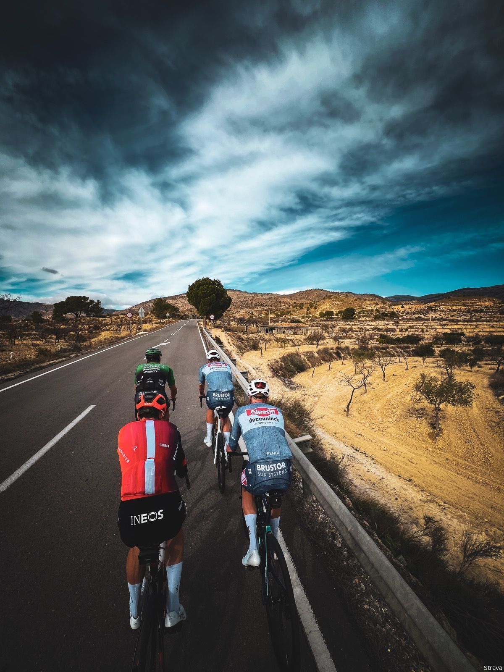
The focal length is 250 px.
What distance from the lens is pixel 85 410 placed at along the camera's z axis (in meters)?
7.15

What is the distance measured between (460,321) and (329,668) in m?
69.6

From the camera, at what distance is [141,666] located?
1787 millimetres

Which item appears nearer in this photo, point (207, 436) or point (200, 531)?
point (200, 531)

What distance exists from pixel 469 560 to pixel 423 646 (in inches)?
126

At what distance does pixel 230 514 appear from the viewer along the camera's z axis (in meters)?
3.78

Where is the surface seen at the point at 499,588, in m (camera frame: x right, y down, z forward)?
(4.85, 4.94, 4.86)

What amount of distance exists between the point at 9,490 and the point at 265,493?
14.1ft

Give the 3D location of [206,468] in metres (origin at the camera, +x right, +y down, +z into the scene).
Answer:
(-0.89, 2.62, 4.91)

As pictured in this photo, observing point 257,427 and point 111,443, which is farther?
point 111,443

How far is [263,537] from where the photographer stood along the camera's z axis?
9.18ft

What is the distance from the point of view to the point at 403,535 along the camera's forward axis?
3846mm

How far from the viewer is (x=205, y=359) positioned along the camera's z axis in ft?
49.5

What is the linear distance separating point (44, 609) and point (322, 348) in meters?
26.6

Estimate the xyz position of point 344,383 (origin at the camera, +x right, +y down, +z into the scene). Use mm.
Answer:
(6723, 3476, 18062)

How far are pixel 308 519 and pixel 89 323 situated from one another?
57.5m

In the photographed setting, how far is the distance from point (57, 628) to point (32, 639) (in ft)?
0.58

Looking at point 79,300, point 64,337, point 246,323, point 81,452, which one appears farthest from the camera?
point 79,300

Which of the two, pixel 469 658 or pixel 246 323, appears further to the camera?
pixel 246 323

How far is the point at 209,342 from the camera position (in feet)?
71.3

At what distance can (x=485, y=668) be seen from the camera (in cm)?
221

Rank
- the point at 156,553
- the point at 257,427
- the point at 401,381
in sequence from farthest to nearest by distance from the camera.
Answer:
the point at 401,381 → the point at 257,427 → the point at 156,553

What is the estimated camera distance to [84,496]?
398cm
